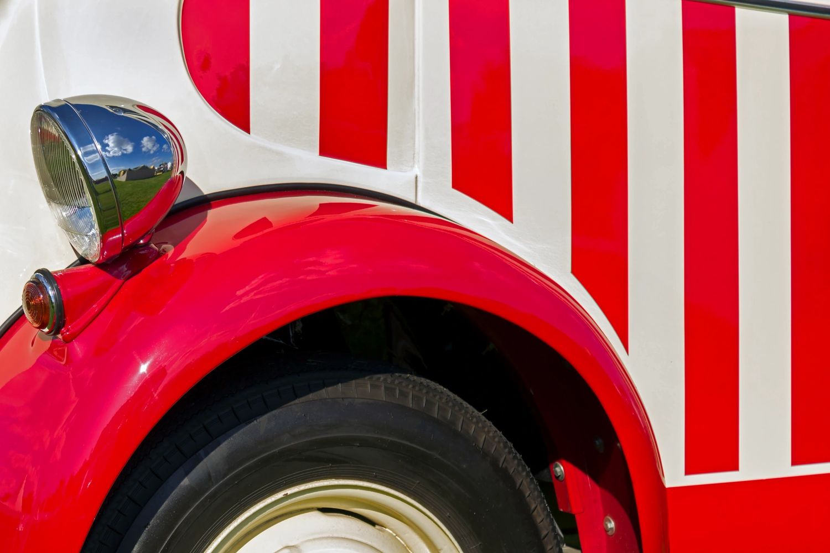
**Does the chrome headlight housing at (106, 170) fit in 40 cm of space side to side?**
Yes

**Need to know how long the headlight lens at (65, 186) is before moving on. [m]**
Around 0.222 m

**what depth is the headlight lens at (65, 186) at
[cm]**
Around 164.2 cm

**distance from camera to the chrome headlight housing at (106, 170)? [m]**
Around 1.575 m

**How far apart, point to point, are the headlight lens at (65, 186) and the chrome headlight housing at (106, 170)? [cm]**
Around 10.2 cm

